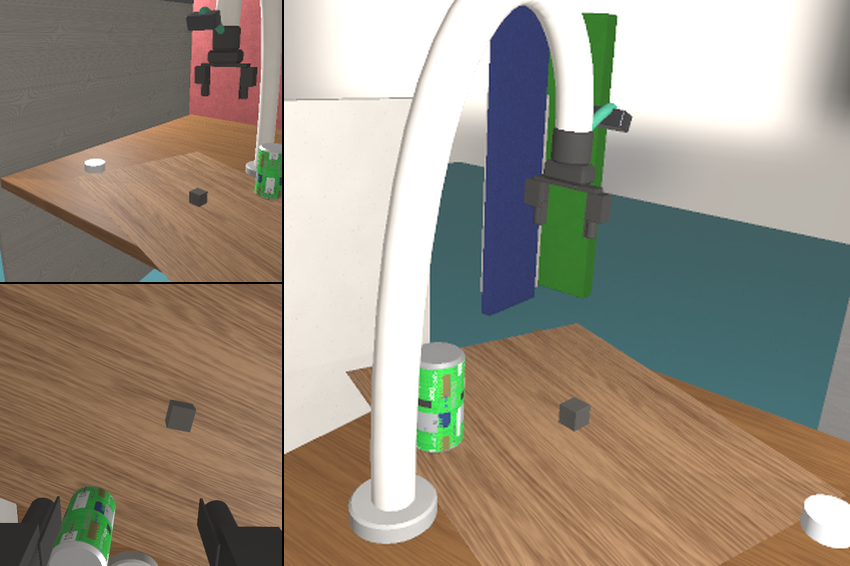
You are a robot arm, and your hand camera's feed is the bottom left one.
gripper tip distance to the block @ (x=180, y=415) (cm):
23.3
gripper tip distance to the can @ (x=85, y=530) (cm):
21.3
